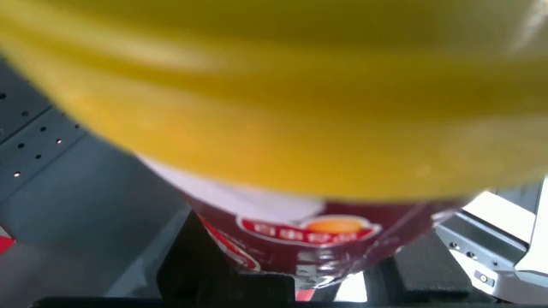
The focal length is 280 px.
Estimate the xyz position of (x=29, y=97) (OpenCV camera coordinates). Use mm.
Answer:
(-228, -56, 266)

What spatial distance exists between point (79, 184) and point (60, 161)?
1.59 inches

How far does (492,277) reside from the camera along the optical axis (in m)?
0.36

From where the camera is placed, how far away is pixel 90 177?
309 mm

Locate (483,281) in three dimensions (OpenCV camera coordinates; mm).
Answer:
(267, 156, 359)

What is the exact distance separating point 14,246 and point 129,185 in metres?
0.11

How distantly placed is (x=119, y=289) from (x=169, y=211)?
80mm

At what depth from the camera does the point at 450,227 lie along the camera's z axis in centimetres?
39.3

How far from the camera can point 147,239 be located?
0.28 metres

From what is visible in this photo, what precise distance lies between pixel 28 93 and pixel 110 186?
4.42 inches

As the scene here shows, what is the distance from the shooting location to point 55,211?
28.9cm

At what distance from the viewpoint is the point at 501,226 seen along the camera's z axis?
0.38 m

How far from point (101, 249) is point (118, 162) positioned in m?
0.10

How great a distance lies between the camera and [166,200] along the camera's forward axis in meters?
0.30

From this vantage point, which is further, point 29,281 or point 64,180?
point 64,180

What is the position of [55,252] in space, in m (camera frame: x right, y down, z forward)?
(-0.207, 0.091, 0.270)

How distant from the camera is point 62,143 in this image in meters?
0.32

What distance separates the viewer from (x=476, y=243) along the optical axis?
0.38 meters

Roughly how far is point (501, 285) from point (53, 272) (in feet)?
1.65
